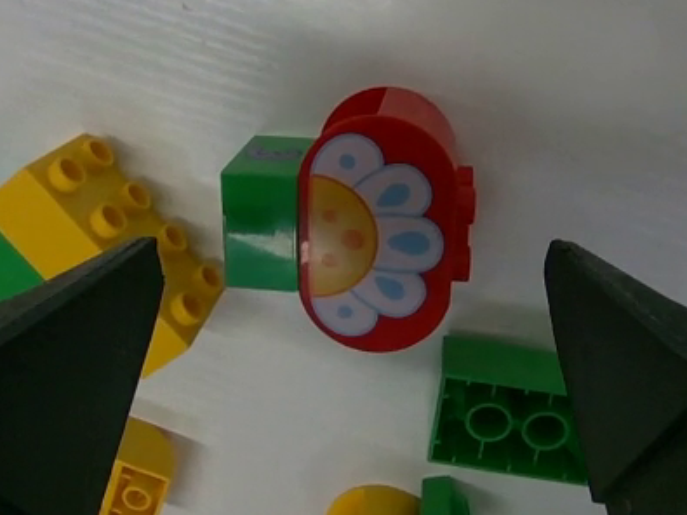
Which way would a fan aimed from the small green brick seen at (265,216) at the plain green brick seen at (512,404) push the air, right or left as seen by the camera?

right

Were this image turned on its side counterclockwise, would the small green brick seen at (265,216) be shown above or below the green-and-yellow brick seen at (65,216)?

above

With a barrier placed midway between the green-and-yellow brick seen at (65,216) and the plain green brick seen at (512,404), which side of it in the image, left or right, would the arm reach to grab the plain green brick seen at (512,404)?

right

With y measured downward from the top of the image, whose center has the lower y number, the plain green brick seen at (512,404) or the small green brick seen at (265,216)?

the small green brick

